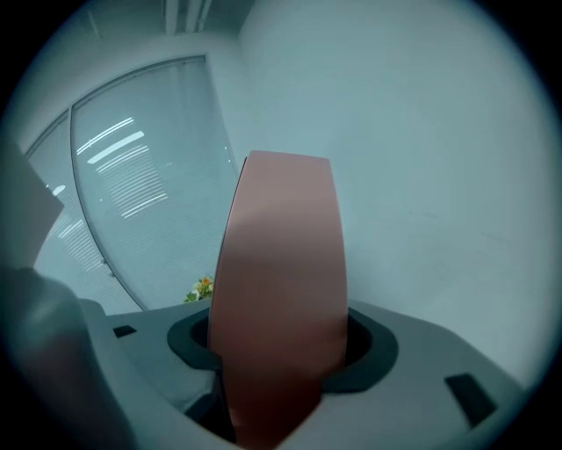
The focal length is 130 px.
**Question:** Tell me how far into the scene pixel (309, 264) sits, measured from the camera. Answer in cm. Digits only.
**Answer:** 7.0

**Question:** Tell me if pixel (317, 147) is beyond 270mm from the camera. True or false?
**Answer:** true

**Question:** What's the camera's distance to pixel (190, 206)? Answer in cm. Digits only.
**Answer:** 76.7

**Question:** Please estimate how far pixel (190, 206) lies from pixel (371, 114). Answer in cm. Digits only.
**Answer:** 103.7

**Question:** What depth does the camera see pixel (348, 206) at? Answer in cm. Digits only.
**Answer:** 55.8

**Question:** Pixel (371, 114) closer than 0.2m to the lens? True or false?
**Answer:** false

